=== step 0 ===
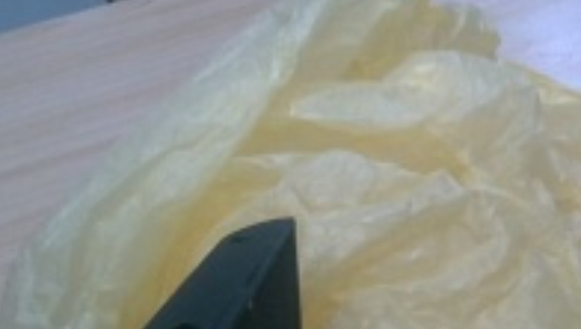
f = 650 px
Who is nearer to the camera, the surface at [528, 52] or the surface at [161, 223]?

the surface at [161, 223]

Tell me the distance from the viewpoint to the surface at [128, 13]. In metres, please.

about 0.420 m

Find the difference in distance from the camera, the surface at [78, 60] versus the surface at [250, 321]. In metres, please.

about 0.315 m

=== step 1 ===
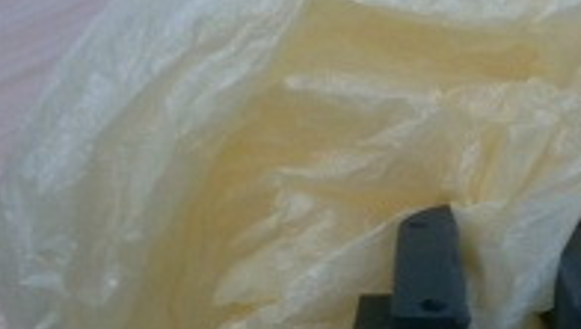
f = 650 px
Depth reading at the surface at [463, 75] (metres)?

about 0.128 m

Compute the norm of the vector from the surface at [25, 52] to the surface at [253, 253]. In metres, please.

about 0.237 m

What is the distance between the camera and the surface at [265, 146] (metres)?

about 0.127 m

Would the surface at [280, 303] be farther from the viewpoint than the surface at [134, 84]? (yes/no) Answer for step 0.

no

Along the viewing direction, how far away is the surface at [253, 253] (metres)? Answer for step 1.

about 0.124 m

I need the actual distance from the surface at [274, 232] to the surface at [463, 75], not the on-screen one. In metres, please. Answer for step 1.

about 0.049 m

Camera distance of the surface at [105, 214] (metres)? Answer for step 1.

about 0.108 m

